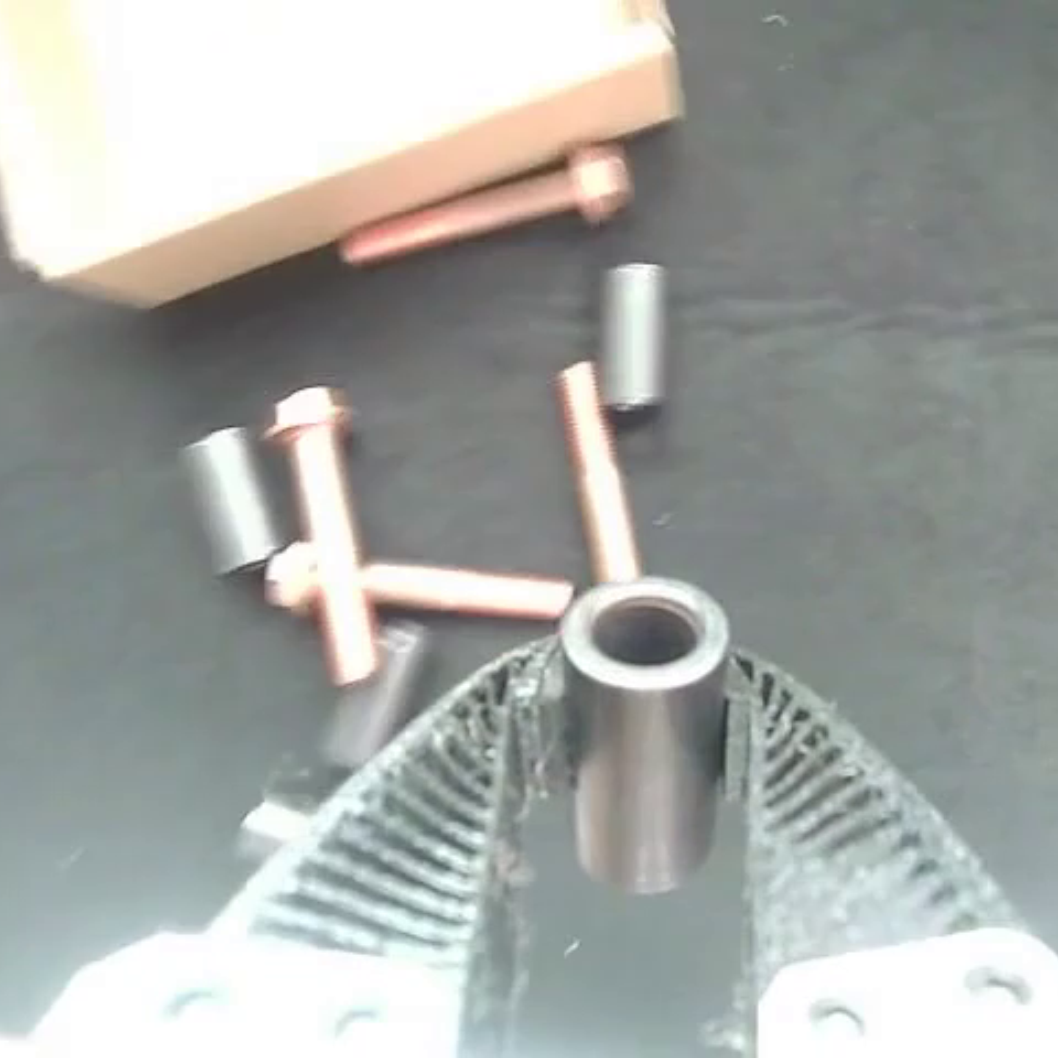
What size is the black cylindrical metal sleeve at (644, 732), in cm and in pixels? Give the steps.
Real span ≈ 4.1 cm
Edges: (644, 578), (644, 891)
Apparent span = 891 - 578 = 313 px
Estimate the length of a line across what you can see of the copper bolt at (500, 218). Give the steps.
Real span ≈ 7.0 cm
Edges: (387, 259), (628, 172)
Apparent span = √((628 - 387)² + (259 - 172)²) = 256 px
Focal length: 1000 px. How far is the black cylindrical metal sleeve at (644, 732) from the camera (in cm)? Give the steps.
Distance from the camera = focal length · real span / apparent span = 1000 · 4.1 / 313 = 13.1 cm
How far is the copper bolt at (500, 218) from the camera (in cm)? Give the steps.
Distance from the camera = focal length · real span / apparent span = 1000 · 7.0 / 256 = 27.3 cm
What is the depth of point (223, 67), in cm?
27.0
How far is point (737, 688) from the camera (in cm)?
12.2
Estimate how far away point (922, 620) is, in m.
0.262
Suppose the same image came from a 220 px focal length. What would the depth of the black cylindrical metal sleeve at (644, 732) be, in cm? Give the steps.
Distance from the camera = focal length · real span / apparent span = 220 · 4.1 / 313 = 2.9 cm
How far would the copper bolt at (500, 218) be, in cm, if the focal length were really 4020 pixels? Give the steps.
Distance from the camera = focal length · real span / apparent span = 4020 · 7.0 / 256 = 109.9 cm
